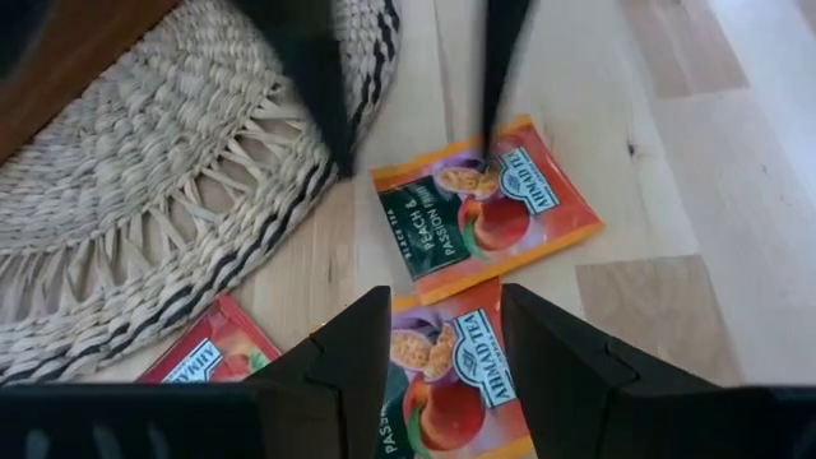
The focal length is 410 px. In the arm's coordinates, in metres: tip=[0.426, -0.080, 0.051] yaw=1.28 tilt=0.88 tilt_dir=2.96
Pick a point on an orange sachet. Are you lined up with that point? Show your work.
Orange sachet: pixel (448, 370)
Going straight down, the gripper lands at: (457, 350)
Offset right in the image: about -0.003 m
Offset up in the image: about -0.006 m
Image right, in the arm's axes = (cos(yaw), sin(yaw)) = (cos(1.28), sin(1.28)) = (0.287, 0.958)
Image up, in the arm's axes = (-sin(yaw), cos(yaw)) = (-0.958, 0.287)
Move = offset right * image right + offset up * image up = -0.003 * (0.287, 0.958) + (-0.006) * (-0.958, 0.287) = (0.005, -0.005) m
Target = tip + move = (0.426, -0.080) + (0.005, -0.005) = (0.431, -0.085) m
Length of the move = sqrt(0.005^2 + (-0.005)^2) = 0.007 m
Lined up (within 0.02 m)? 0.007 < 0.02, so yes
